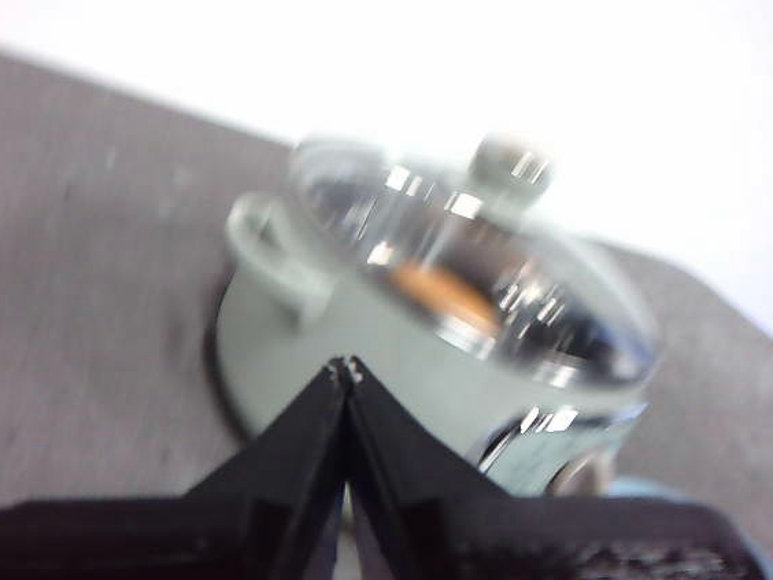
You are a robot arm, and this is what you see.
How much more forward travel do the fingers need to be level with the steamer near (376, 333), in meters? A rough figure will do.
0.14 m.
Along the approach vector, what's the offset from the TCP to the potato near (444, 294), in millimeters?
Still 218 mm.
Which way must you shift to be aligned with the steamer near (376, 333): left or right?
Should be right.
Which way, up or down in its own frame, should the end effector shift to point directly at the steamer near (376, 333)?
It's down.
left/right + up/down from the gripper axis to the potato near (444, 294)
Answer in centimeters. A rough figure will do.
Move the gripper 6 cm to the right and 8 cm down.
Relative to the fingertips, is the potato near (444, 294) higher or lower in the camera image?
The potato near (444, 294) is higher in the camera image.
